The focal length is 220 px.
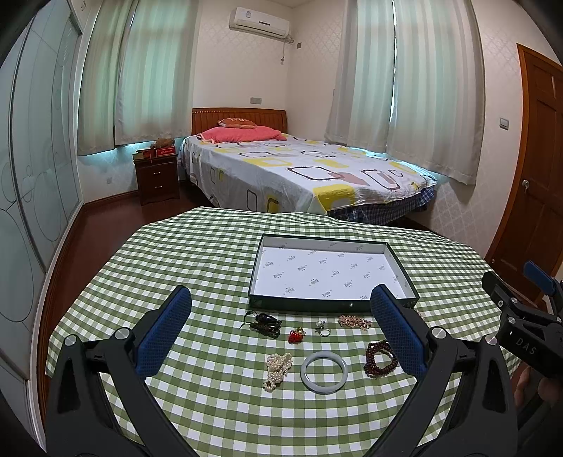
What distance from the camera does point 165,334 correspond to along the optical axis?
0.077m

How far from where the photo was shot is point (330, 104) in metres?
2.217

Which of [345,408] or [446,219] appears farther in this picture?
[446,219]

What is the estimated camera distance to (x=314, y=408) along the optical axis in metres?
0.206

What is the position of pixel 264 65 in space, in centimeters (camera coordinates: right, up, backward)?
(-23.2, 220.4, -236.3)

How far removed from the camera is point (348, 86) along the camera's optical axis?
1857 mm

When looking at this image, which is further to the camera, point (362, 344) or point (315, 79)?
point (315, 79)

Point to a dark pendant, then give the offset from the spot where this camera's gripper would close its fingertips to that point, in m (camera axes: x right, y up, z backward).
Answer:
[264, 323], offset (-0.028, -0.124, -0.201)

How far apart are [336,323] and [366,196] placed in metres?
0.717

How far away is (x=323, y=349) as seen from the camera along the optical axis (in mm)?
295

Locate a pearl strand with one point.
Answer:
[277, 368]

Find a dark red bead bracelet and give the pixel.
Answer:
(378,358)

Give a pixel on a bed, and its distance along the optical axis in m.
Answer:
[299,168], 1.029 m

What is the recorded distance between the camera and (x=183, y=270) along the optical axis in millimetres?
437

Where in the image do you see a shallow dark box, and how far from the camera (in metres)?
(334, 269), 0.477 metres

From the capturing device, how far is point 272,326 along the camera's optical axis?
332 millimetres

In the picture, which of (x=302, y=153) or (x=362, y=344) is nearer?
(x=362, y=344)

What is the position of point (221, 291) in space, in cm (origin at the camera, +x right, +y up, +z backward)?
(-11.7, -12.5, -39.7)

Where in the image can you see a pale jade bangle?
(324,371)

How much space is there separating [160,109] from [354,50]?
7.106 ft

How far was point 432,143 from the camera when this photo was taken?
135.4 cm

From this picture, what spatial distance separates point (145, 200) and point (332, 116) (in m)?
2.207

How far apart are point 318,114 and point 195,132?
1496mm
